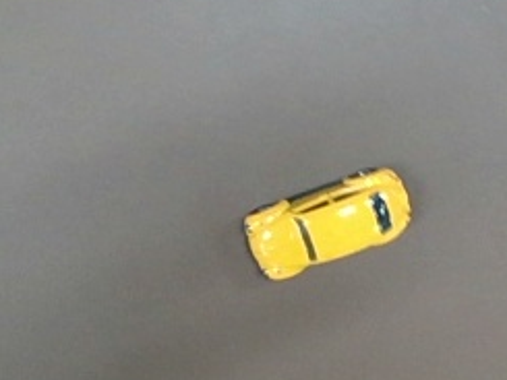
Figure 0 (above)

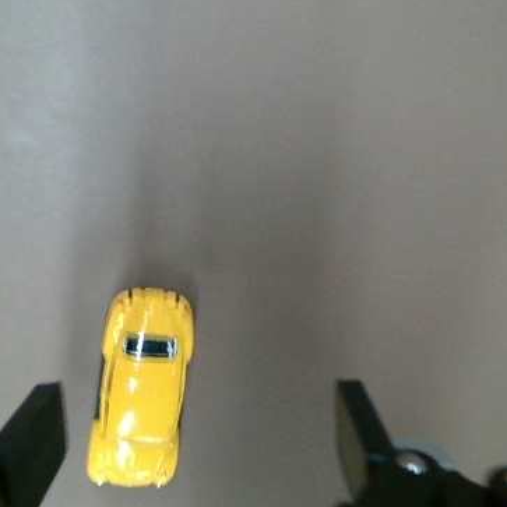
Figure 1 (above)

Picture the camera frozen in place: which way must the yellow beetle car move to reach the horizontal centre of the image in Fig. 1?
right
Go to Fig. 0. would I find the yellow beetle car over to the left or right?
right
